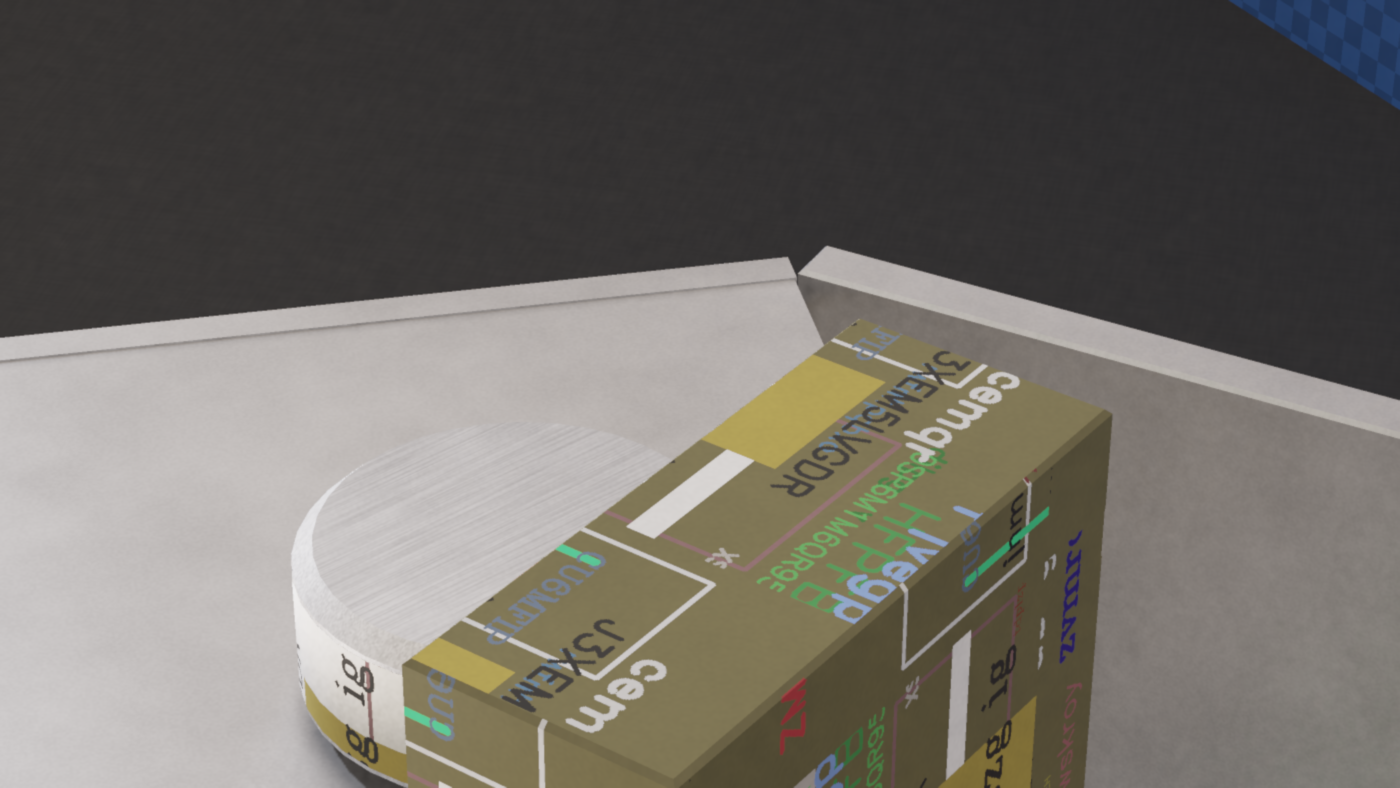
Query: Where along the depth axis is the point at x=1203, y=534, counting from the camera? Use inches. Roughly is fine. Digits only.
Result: 32
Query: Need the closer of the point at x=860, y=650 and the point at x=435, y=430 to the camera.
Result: point at x=860, y=650
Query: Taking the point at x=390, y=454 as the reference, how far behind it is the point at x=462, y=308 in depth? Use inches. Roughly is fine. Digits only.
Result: 4
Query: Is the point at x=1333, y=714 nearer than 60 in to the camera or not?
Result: yep
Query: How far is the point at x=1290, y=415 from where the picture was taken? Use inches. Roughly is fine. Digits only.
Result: 31
